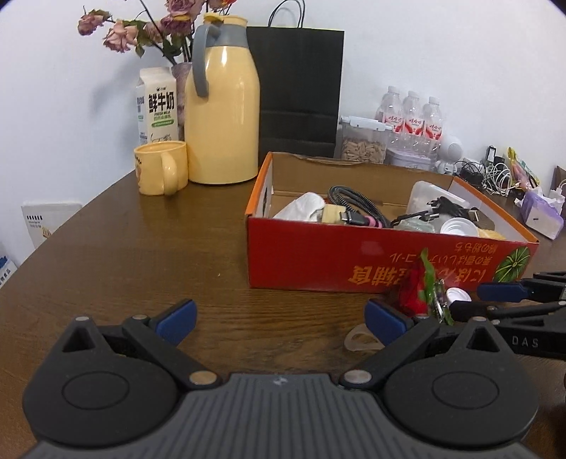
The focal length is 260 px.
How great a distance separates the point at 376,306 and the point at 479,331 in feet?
0.186

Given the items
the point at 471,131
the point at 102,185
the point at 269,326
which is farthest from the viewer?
the point at 102,185

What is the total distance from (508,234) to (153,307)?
40.7 centimetres

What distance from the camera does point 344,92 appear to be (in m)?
0.591

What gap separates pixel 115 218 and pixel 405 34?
0.787 m

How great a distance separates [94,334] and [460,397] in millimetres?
110

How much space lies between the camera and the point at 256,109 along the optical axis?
433 mm

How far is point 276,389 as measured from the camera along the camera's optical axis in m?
0.055

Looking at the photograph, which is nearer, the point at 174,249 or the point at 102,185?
the point at 174,249

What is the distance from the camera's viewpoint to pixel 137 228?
30.9 cm

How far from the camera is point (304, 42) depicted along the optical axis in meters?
0.442

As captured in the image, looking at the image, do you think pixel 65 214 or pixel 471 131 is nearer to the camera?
pixel 471 131

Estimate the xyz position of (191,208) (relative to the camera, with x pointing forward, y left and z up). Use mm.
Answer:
(365, 130, 40)

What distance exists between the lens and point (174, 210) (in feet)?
1.169

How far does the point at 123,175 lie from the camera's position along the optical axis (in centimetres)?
68.8

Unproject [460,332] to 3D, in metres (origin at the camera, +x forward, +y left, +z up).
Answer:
(0.077, -0.067, -0.036)

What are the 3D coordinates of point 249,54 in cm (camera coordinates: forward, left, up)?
(38.3, 5.6, 32.0)

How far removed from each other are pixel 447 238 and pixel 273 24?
0.630 m

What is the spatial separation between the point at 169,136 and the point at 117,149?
0.300 meters

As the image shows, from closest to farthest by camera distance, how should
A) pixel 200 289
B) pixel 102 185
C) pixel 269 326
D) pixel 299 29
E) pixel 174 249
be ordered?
pixel 269 326 < pixel 200 289 < pixel 174 249 < pixel 299 29 < pixel 102 185

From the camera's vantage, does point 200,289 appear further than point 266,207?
No

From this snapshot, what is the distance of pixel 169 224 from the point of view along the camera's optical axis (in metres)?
0.323

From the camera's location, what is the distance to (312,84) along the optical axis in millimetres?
487
